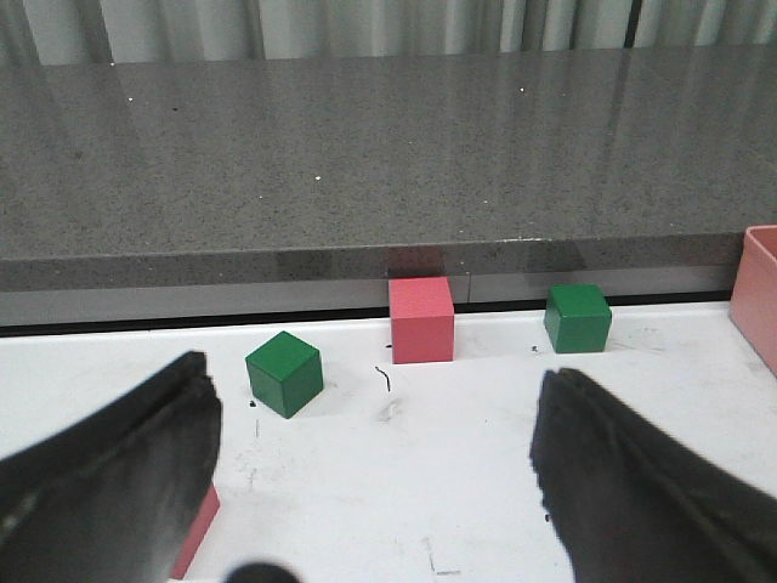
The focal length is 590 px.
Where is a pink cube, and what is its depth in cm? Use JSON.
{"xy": [419, 300], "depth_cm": 56.7}
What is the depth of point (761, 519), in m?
0.066
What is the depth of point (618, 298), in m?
0.645
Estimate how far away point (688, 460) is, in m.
0.078
